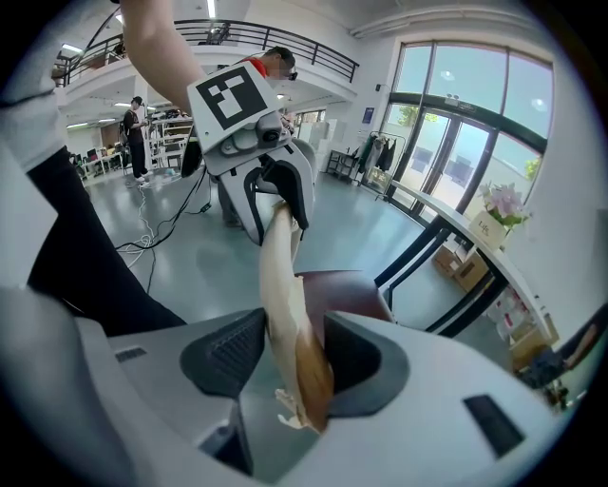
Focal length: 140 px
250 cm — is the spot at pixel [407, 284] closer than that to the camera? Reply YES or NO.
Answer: YES.
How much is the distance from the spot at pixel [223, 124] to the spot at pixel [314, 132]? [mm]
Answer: 5316 mm.
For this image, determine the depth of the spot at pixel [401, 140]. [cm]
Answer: 243.5 cm.
